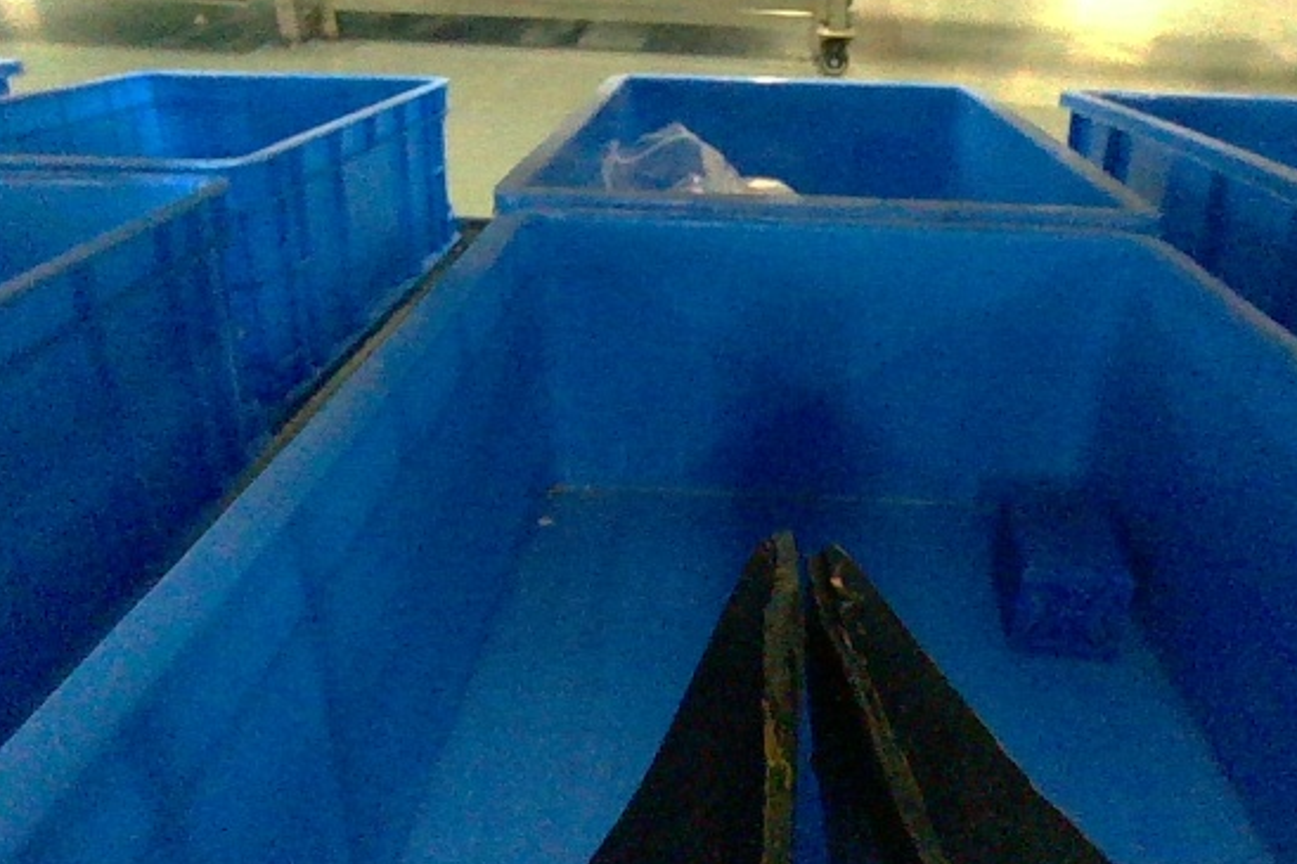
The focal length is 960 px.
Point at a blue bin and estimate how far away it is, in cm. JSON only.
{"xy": [1002, 162], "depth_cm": 74.4}
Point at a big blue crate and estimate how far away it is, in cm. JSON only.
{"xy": [339, 204], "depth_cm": 69.6}
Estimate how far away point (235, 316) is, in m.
0.56
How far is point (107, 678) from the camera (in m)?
0.17
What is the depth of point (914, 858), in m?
0.06
